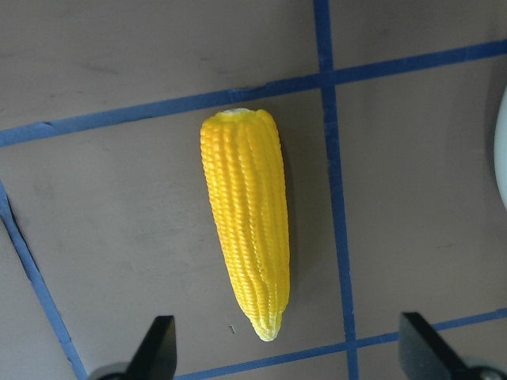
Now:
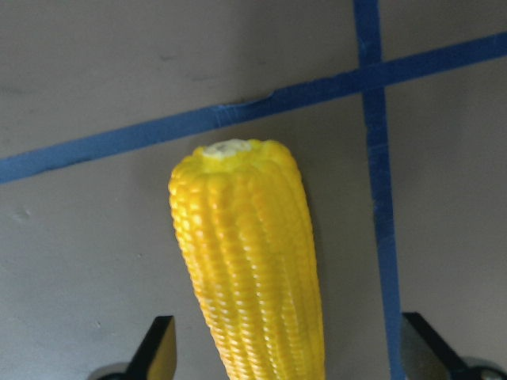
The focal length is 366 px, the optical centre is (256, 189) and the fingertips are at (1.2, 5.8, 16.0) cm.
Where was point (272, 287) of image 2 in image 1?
[255, 192]
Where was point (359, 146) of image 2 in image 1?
[319, 122]
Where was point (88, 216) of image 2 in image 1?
[145, 154]
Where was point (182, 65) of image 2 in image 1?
[212, 64]
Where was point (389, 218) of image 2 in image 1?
[338, 173]
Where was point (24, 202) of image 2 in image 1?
[109, 141]
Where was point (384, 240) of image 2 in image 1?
[335, 188]
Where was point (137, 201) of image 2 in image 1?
[177, 146]
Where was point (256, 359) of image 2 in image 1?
[244, 241]
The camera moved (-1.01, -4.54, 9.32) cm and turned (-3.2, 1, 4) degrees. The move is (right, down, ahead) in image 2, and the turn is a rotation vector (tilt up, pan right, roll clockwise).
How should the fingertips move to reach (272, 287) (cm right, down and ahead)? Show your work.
In image 1: (255, 192)
Lens distortion: small
Corrected for the turn = (255, 192) rotated by (3.2, -1, -4) degrees = (248, 172)
Disparity in y = 172 - 287 = -115 px
Pixels from centre = 172 - 189 = -17 px
Depth = (focal length * move down - pixels from centre * move ahead) / disparity = (366 * (-4.54) - (-17) * 9.32) / (-115) = (-1661.64 - (-158.44)) / (-115) = -1503.2 / (-115) = 13.1 cm
Right of the camera = (x - centre x) * depth / focal length = (272 - 256) * 13.1 / 366 = 0.6 cm
Down from the camera = (y - centre y) * depth / focal length = (287 - 189) * 13.1 / 366 = 3.5 cm
Offset = (right, down, depth) - fingertips = (0.6, 3.5, 13.1) - (1.2, 5.8, 16.0) = (-0.6, -2.3, -2.9) cm
Between the fingers? no
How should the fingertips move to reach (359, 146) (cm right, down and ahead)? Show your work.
In image 1: (319, 122)
Lens distortion: small
Corrected for the turn = (319, 122) rotated by (3.2, -1, -4) degrees = (308, 97)
Disparity in x = 308 - 359 = -51 px
Pixels from centre = 308 - 256 = 52 px
Depth = (focal length * move right - pixels from centre * move ahead) / disparity = (366 * (-1.01) - 52 * 9.32) / (-51) = (-369.66 - 484.64) / (-51) = -854.3 / (-51) = 16.8 cm
Right of the camera = (x - centre x) * depth / focal length = (359 - 256) * 16.8 / 366 = 4.7 cm
Down from the camera = (y - centre y) * depth / focal length = (146 - 189) * 16.8 / 366 = -2.0 cm
Offset = (right, down, depth) - fingertips = (4.7, -2.0, 16.8) - (1.2, 5.8, 16.0) = (3.5, -7.8, 0.8) cm
Between the fingers? no
